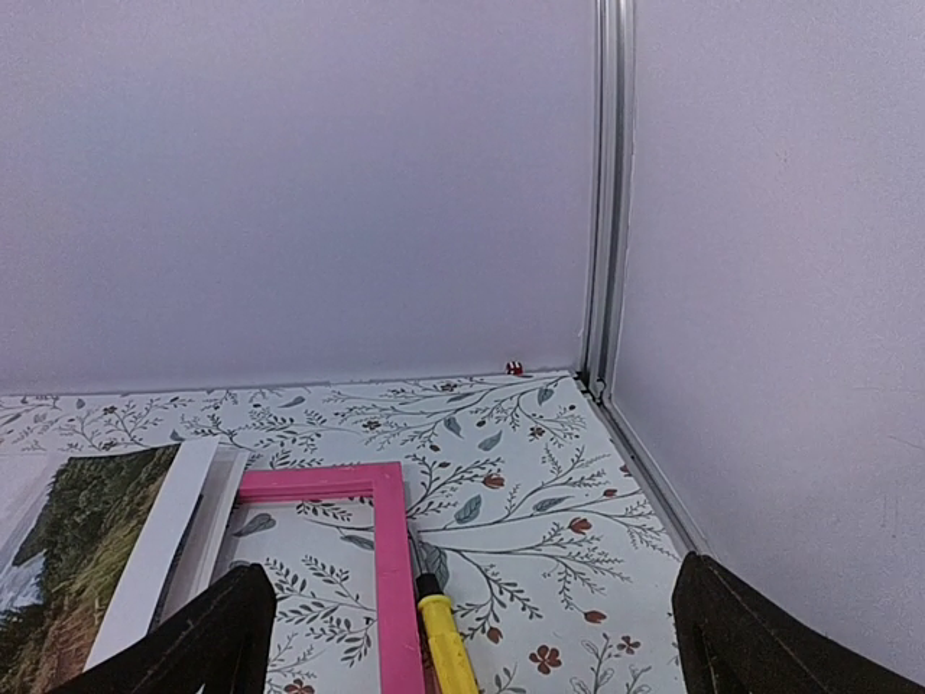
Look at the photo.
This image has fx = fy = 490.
From the wrist cam's point of view, where is the yellow-handled screwdriver relative to the gripper's aim, horizontally and vertically? It needs 0.9 centimeters to the left and 13.5 centimeters down.
How far does the hand have to reach forward to get level with the yellow-handled screwdriver? 6.3 centimeters from the fingertips.
